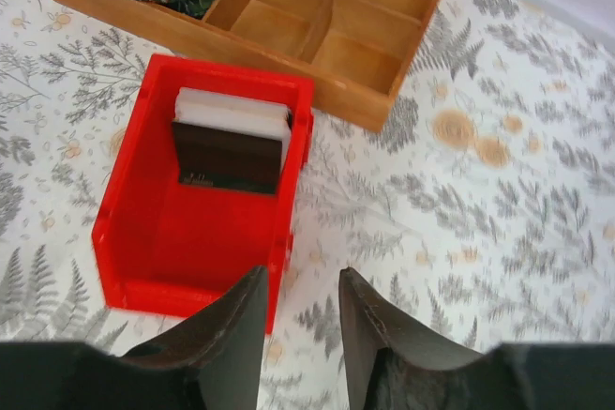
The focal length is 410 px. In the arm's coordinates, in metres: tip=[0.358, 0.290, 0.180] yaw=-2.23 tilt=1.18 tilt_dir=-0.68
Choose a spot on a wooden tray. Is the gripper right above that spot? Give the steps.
Wooden tray: pixel (340, 41)
Going straight down, the gripper lands at: (294, 318)
Error right in the picture ≈ 0.042 m
Error up in the picture ≈ 0.262 m
Picture right, in the arm's axes = (cos(yaw), sin(yaw)) = (cos(-2.23), sin(-2.23)) = (-0.612, -0.790)
Picture up, in the arm's axes = (-sin(yaw), cos(yaw)) = (0.790, -0.612)
Move = error right × picture right + error up × picture up = 0.042 × (-0.612, -0.790) + 0.262 × (0.790, -0.612) = (0.181, -0.194) m
New position = tip + move = (0.358, 0.290) + (0.181, -0.194) = (0.539, 0.096) m
Length of the move = √(0.181² + (-0.194)²) = 0.265 m
Lined up (within 0.02 m)? 0.265 ≥ 0.02, so no
